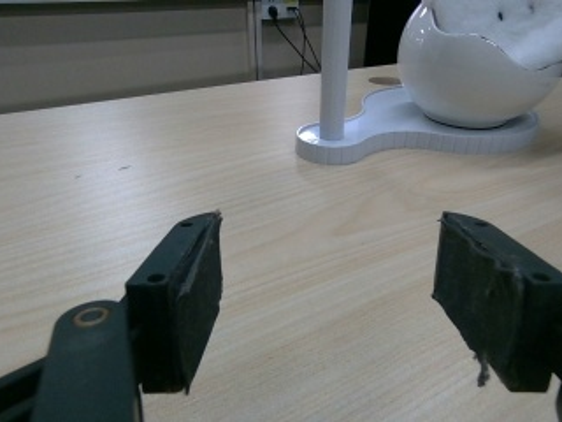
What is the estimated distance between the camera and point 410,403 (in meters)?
0.132

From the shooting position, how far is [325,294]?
0.178 m

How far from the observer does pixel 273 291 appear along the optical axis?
0.181 m

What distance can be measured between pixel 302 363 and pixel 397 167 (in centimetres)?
19.0

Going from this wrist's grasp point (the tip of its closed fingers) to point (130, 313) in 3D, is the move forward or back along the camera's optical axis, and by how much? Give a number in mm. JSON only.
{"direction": "back", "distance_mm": 44}

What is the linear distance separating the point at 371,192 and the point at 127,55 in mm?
1338

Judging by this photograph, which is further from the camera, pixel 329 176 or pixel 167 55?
pixel 167 55

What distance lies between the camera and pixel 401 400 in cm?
13.4

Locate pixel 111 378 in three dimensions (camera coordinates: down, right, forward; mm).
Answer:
(23, -23, 52)

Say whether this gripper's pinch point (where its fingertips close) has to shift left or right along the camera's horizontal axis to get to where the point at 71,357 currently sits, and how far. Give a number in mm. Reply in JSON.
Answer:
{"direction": "left", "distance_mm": 45}

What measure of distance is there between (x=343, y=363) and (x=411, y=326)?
36mm

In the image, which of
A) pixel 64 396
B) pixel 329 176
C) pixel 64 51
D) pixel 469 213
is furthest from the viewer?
pixel 64 51

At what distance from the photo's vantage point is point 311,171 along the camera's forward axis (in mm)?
287

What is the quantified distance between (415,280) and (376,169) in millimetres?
122

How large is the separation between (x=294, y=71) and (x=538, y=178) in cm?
150.0

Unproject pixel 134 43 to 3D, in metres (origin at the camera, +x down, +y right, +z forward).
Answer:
(-0.578, -0.503, 1.329)

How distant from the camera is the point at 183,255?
0.078 m

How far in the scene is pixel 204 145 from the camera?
0.332 meters

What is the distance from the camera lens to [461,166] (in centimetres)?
29.2

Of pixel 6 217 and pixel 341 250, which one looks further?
pixel 6 217

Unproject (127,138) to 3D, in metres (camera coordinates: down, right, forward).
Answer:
(-0.065, -0.136, 0.345)

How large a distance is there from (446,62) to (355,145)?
0.307ft

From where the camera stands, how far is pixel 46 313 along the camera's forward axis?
17.1cm

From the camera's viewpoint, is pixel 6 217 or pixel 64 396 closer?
pixel 64 396

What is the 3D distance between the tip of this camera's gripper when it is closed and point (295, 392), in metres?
0.064

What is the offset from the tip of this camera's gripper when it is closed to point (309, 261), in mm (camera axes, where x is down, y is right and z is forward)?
(19, 1, 86)

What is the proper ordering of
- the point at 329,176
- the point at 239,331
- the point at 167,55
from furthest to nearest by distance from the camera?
the point at 167,55 > the point at 329,176 > the point at 239,331
